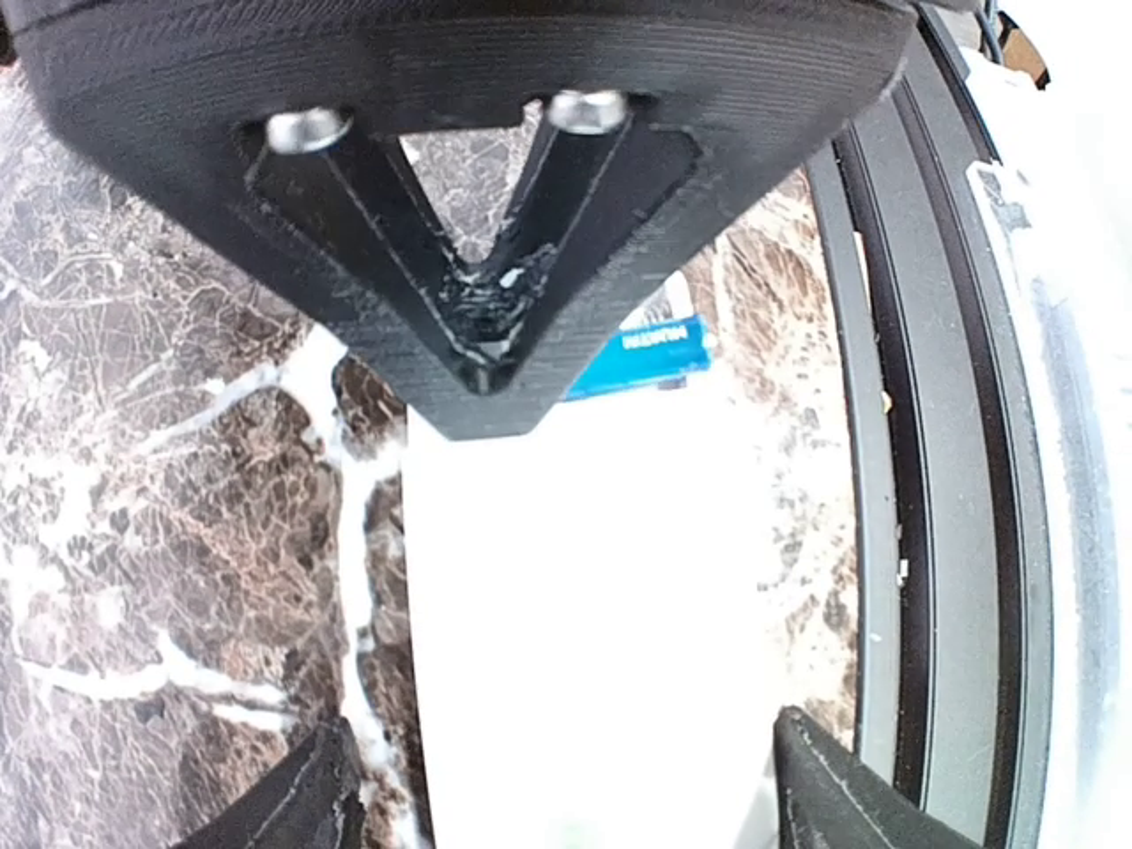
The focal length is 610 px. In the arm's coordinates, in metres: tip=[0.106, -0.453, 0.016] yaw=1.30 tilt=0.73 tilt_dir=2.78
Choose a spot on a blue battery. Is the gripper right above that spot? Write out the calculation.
Blue battery: at (650, 354)
Spot straight below the gripper: (565, 746)
Offset right in the image ~ 0.014 m
Offset up in the image ~ 0.064 m
Image right, in the arm's axes = (cos(yaw), sin(yaw)) = (cos(1.30), sin(1.30)) = (0.267, 0.964)
Image up, in the arm's axes = (-sin(yaw), cos(yaw)) = (-0.964, 0.267)
Move = offset right * image right + offset up * image up = 0.014 * (0.267, 0.964) + 0.064 * (-0.964, 0.267) = (-0.058, 0.031) m
Goal = tip + move = (0.106, -0.453) + (-0.058, 0.031) = (0.048, -0.422) m
Length of the move = sqrt((-0.058)**2 + 0.031**2) = 0.066 m
Lined up (within 0.02 m)? 0.066 >= 0.02, so no
